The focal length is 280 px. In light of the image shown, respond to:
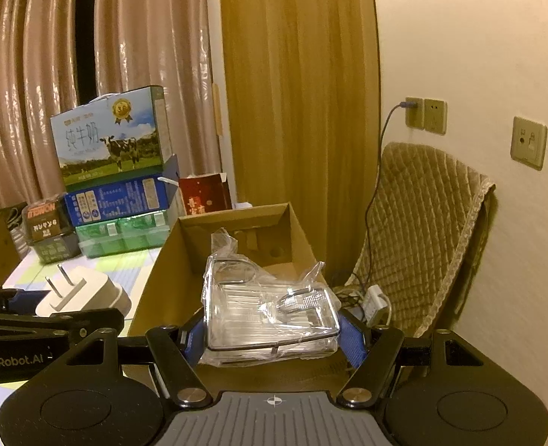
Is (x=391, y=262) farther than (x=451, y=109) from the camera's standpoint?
Yes

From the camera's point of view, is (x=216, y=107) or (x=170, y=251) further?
(x=216, y=107)

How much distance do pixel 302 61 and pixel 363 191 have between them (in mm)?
492

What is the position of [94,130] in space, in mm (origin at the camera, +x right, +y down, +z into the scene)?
(-396, -213, 510)

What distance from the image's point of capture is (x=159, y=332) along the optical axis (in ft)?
0.288

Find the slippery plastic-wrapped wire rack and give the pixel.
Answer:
(271,313)

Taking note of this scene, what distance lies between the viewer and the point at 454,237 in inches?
21.06

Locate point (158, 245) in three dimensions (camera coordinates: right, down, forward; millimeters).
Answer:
(-285, 52, 653)

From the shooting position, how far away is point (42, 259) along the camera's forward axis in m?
0.598

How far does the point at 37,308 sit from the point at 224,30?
789 millimetres

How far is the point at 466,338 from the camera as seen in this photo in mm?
580

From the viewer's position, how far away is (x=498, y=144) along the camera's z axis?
43.9cm

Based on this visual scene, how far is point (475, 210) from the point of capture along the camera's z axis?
18.58 inches

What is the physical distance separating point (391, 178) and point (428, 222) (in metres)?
0.196

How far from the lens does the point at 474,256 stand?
533mm

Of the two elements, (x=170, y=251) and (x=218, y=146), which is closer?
(x=170, y=251)

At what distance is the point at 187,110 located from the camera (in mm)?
1451

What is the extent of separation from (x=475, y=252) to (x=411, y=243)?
0.193 metres
